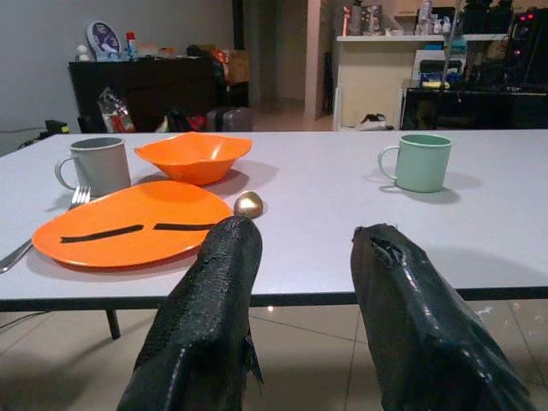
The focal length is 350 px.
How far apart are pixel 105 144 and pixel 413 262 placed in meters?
0.58

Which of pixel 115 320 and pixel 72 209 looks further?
pixel 115 320

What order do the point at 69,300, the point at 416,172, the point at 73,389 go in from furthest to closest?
the point at 73,389 → the point at 416,172 → the point at 69,300

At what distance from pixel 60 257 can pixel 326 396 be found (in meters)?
0.81

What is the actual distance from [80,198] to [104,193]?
0.03m

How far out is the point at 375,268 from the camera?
0.08m

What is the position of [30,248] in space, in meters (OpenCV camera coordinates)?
(-0.283, 0.048, 0.400)

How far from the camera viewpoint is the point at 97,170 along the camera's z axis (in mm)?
507

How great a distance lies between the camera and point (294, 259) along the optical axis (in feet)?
1.23

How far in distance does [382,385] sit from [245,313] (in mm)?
34

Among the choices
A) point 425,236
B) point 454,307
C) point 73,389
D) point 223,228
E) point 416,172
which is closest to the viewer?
point 454,307

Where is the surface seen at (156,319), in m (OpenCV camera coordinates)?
(-0.022, 0.021, 0.064)

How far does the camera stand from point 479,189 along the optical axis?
0.55m

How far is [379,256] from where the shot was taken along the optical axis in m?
0.08

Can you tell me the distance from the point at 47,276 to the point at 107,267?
62 millimetres

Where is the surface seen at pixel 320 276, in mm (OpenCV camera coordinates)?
(44, 69, 345)

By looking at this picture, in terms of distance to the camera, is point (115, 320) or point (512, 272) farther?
point (115, 320)

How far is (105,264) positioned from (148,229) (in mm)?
83

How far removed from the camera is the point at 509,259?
380 millimetres

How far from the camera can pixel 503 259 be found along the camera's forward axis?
1.242 ft

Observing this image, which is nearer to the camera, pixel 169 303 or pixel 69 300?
pixel 169 303

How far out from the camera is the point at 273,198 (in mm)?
531

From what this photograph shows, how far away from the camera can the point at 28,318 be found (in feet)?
4.06
